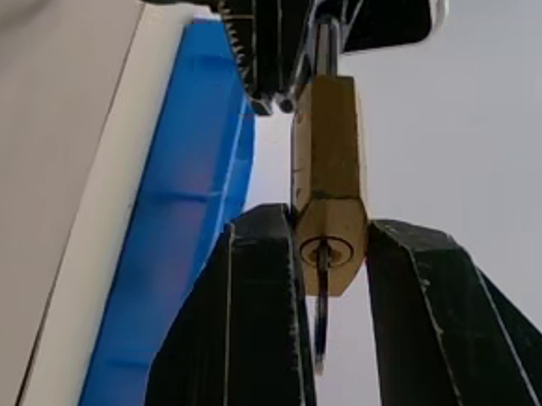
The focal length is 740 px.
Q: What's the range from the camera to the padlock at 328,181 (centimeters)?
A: The padlock at 328,181 sits about 10.3cm away.
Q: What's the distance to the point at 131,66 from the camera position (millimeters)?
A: 404mm, roughly.
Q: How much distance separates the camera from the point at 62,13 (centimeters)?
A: 27.9cm, roughly.
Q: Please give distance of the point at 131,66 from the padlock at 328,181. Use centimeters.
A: Roughly 32.1cm.
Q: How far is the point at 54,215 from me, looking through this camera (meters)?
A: Its depth is about 0.316m.
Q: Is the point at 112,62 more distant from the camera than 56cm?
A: No.
